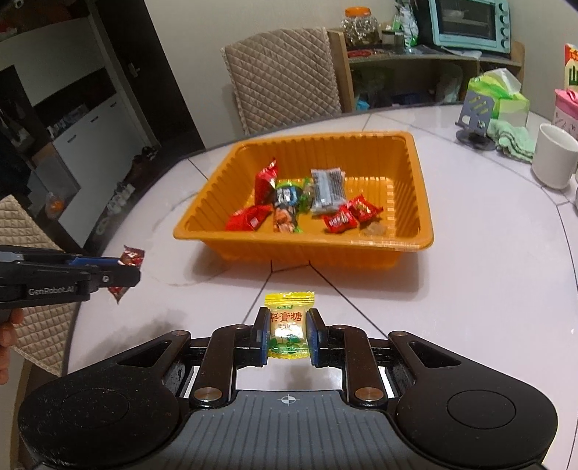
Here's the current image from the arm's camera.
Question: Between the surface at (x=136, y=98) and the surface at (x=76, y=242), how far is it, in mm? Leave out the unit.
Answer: 1836

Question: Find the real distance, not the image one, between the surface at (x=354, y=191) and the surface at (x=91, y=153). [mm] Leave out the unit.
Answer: 2527

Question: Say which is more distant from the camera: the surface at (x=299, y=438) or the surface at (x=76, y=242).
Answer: surface at (x=76, y=242)

